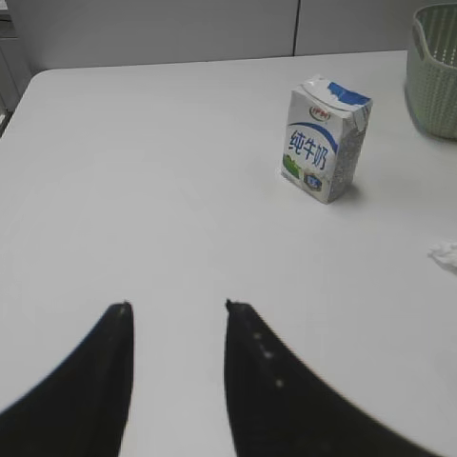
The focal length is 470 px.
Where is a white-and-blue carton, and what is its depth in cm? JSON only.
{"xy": [323, 141], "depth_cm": 42.5}
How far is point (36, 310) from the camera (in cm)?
40.5
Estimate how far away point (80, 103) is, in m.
0.631
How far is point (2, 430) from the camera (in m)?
0.066
